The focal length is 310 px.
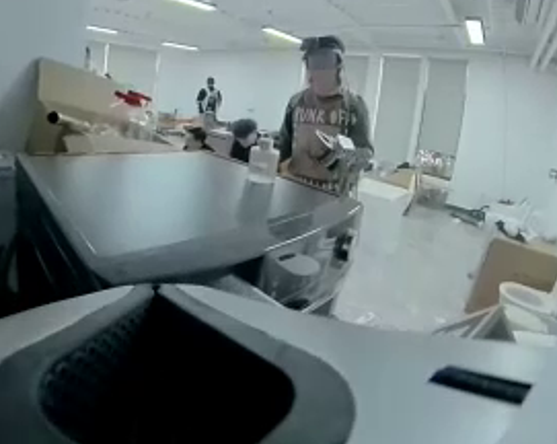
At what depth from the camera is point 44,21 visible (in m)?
0.966

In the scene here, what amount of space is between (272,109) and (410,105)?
90.38 inches

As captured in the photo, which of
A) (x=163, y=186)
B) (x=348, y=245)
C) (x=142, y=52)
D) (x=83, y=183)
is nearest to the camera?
(x=83, y=183)

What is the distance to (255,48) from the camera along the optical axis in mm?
5094

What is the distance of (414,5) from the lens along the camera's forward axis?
339.9 cm

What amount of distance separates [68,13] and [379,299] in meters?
2.714

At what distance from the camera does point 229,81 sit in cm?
517.8

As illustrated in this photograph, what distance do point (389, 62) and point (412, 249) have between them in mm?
3426

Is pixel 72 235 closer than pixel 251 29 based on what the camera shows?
Yes

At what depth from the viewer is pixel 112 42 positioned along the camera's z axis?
4.470 m

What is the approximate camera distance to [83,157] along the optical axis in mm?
612

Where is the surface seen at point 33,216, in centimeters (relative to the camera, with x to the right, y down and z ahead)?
(-38.0, 1.3, 39.6)

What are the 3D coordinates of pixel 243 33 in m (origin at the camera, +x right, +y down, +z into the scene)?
(-0.404, -3.139, 4.664)

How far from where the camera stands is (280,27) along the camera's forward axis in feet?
15.239

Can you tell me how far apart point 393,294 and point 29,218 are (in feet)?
8.232

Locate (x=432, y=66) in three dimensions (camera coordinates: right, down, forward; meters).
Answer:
(2.682, -2.309, 4.840)

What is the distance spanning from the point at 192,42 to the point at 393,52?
3535 mm

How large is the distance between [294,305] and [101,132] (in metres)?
0.950

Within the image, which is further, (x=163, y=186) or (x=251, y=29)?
(x=251, y=29)

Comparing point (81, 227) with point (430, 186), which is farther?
point (430, 186)

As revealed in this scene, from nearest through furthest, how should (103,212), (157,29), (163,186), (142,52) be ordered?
(103,212) → (163,186) → (157,29) → (142,52)

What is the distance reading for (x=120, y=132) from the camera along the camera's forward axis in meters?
1.030

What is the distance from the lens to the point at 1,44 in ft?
2.754
